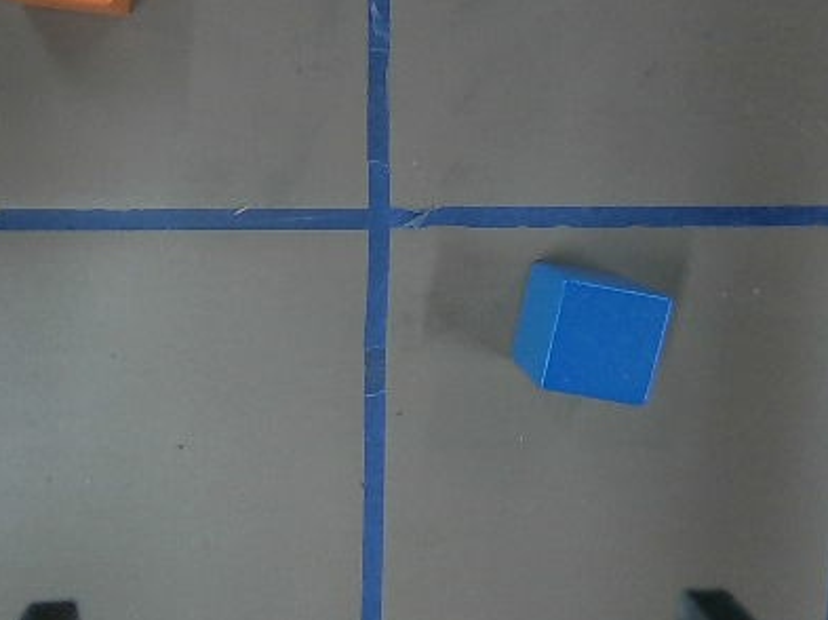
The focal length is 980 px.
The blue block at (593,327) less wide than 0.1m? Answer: Yes
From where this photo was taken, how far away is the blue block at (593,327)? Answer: 41.8cm
